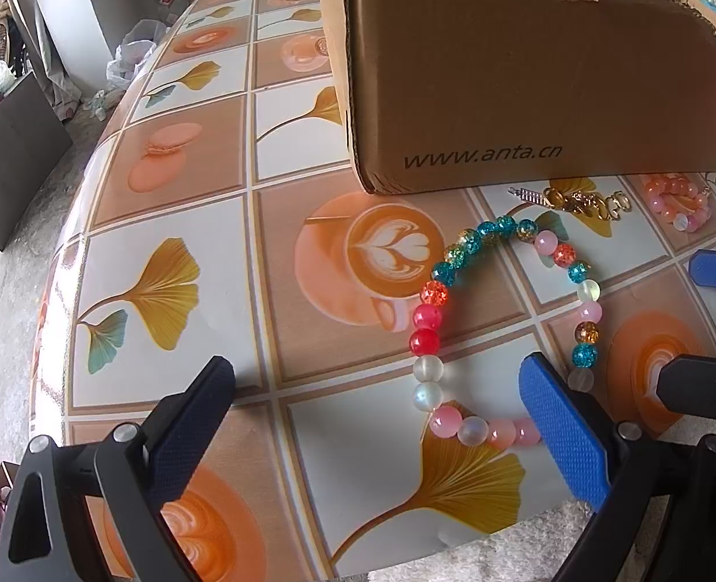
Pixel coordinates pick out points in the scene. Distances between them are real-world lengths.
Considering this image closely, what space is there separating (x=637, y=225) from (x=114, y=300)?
26.0cm

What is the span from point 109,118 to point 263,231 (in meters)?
1.512

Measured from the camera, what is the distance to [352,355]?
12.1 cm

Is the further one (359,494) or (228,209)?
(228,209)

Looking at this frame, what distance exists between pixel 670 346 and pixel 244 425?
0.178 meters

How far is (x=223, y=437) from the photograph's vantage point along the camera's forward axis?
10.9 cm

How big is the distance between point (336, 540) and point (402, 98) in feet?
0.482

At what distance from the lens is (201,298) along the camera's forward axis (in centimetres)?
13.3

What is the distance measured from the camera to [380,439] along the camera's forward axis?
0.353 ft

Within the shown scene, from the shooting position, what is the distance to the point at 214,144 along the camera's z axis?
0.179 m

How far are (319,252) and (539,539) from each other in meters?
0.150

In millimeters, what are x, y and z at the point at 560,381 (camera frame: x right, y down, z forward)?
(58, 27, 87)

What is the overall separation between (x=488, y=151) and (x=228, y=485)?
16.1cm

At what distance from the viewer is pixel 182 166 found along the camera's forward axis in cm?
17.2

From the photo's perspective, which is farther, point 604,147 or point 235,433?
point 604,147

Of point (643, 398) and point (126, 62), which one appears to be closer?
point (643, 398)

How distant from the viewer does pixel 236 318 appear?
12.9cm

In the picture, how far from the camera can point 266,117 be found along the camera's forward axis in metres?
0.188

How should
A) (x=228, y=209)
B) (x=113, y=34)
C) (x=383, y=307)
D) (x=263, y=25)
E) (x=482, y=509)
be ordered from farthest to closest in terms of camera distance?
(x=113, y=34) > (x=263, y=25) > (x=228, y=209) > (x=383, y=307) > (x=482, y=509)

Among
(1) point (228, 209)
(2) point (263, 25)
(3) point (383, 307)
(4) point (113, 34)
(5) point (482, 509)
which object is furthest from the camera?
(4) point (113, 34)

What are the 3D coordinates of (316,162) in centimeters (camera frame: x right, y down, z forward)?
(-2.1, -6.4, 16.7)

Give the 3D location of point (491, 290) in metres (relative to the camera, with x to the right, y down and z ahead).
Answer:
(0.051, 0.000, 0.130)

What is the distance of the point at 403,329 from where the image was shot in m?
0.125
